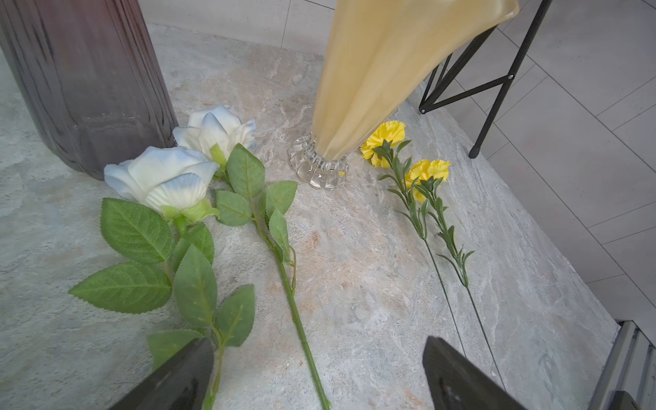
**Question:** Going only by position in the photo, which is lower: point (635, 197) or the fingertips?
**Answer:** the fingertips

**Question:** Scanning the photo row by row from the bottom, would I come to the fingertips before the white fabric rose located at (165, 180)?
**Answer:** yes

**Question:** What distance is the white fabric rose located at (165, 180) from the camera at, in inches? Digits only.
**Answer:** 7.1

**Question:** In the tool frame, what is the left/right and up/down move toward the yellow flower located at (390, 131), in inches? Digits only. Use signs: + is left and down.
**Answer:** [-4.3, -1.3]

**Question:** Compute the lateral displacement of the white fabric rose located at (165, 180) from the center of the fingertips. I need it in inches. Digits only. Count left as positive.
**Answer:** 4.8

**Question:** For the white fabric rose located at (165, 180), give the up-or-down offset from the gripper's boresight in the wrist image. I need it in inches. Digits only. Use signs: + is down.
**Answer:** -1.1

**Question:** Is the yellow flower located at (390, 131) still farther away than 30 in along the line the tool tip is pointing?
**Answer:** no

